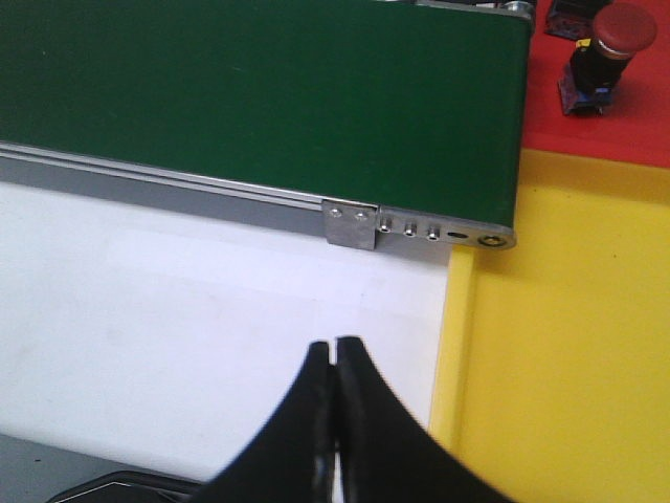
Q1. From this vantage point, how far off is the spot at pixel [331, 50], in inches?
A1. approx. 13 in

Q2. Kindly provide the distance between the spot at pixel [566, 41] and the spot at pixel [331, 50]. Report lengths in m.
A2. approx. 0.20 m

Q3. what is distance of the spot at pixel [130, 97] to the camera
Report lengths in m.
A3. approx. 0.33 m

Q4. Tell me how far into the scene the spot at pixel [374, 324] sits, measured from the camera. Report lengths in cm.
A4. approx. 34 cm

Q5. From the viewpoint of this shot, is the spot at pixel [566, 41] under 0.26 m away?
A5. no

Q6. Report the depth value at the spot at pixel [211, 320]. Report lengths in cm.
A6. approx. 35 cm

